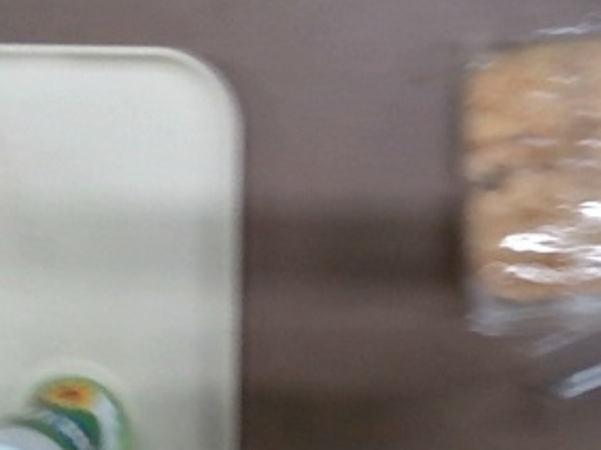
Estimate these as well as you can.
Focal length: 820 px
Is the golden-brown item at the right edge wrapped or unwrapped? It is wrapped in clear, shiny plastic.
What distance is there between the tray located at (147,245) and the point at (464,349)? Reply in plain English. The point at (464,349) lies at a distance from the tray located at (147,245) of about 14.7 cm.
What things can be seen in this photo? A cream tray, a green, white and orange object, and a plastic-wrapped golden-brown item on a brownish surface
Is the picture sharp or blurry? The picture is blurry, with soft, smeared edges throughout.
